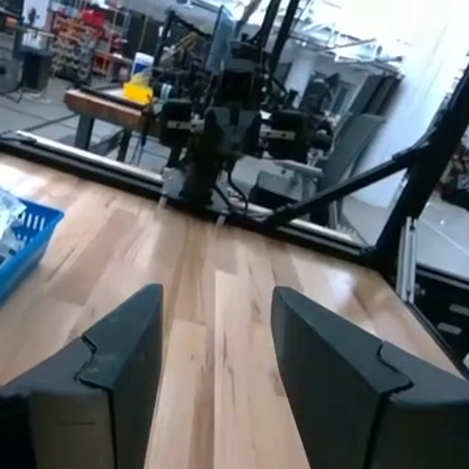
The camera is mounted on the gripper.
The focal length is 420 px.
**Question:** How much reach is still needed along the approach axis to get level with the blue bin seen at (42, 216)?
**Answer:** roughly 30.0 centimeters

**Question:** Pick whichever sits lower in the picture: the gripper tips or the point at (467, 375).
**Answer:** the point at (467, 375)

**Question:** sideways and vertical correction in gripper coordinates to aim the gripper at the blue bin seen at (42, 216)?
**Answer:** left by 15.2 centimeters; down by 6.7 centimeters

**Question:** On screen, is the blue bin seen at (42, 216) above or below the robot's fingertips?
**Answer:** above

